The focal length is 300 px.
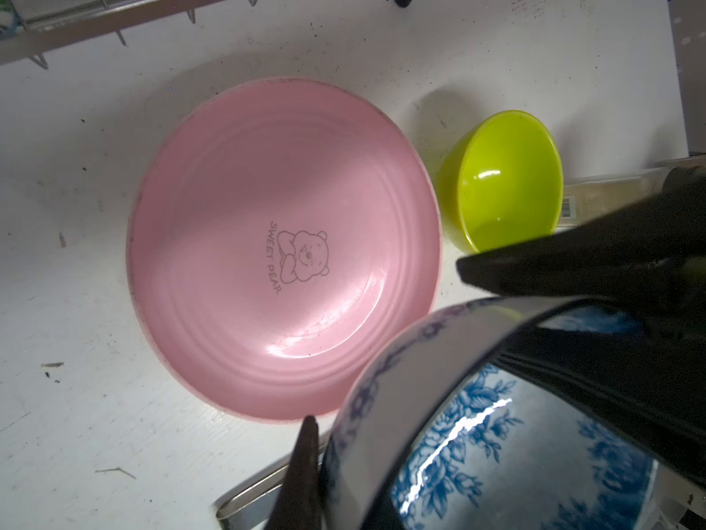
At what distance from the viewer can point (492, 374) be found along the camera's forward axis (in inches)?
4.53

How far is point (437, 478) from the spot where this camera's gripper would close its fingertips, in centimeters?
5.1

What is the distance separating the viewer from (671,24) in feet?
1.47

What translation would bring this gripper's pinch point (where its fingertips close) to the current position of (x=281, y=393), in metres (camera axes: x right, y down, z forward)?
(-0.040, 0.030, 0.100)

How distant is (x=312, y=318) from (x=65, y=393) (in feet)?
0.52

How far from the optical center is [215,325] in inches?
6.99

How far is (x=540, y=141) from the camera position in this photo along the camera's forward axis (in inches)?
9.61

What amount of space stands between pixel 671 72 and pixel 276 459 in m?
0.63

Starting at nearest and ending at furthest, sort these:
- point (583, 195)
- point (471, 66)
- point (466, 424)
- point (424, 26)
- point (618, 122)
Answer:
point (466, 424) → point (424, 26) → point (471, 66) → point (583, 195) → point (618, 122)

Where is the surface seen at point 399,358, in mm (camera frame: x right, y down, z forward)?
(11, 21, 75)

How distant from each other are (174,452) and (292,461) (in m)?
0.19

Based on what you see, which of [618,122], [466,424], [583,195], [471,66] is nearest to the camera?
[466,424]

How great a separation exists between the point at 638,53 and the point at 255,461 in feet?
1.93

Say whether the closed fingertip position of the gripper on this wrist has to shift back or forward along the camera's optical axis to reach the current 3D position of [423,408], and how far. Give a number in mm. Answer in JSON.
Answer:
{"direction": "back", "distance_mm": 35}

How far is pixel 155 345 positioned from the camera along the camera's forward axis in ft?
0.48

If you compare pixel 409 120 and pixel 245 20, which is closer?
pixel 245 20

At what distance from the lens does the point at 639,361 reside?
2.63 inches

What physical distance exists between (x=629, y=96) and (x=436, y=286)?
0.37 metres

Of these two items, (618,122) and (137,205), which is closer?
(137,205)

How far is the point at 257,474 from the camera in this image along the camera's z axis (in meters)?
0.23

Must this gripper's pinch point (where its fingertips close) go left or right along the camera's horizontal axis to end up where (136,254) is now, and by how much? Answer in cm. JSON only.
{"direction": "left", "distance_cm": 10.0}

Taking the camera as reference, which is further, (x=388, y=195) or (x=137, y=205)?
(x=388, y=195)

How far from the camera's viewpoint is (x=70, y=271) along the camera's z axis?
16.7cm

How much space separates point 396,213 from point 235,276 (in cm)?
12.3

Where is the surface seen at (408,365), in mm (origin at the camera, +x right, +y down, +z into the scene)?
(13, 22, 71)

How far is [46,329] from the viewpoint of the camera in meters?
0.17

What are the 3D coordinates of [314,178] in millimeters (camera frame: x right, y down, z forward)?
(-27, -55, 201)
